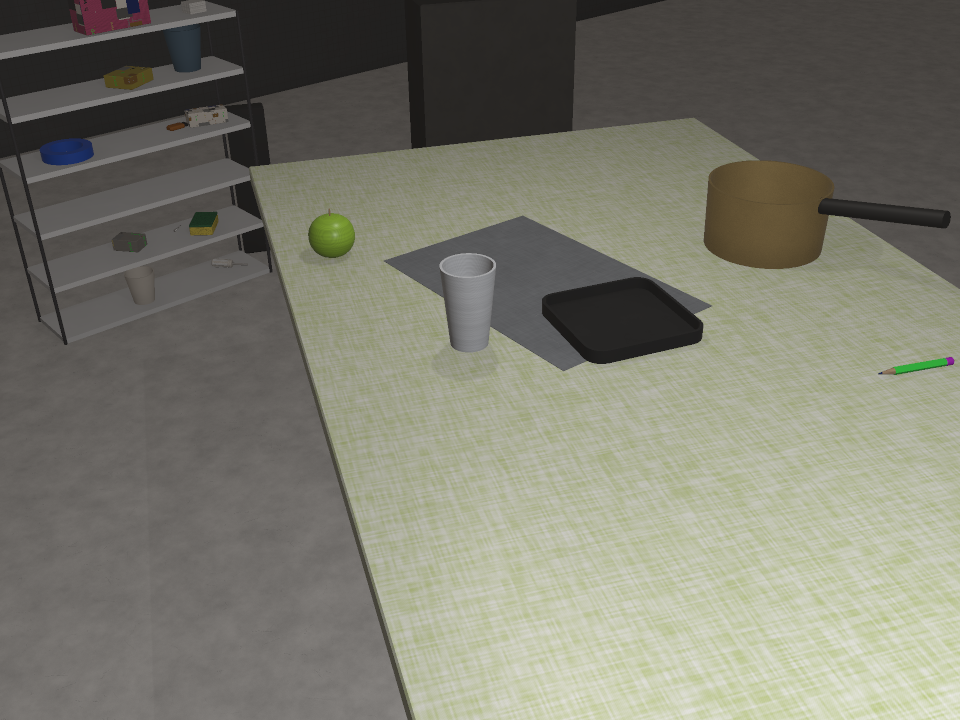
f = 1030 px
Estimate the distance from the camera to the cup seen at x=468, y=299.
Roughly 1.2 metres
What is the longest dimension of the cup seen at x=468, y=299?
Roughly 0.1 metres
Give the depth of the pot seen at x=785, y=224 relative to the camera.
Roughly 1.4 metres
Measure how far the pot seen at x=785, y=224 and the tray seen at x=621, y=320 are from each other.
Roughly 0.3 metres
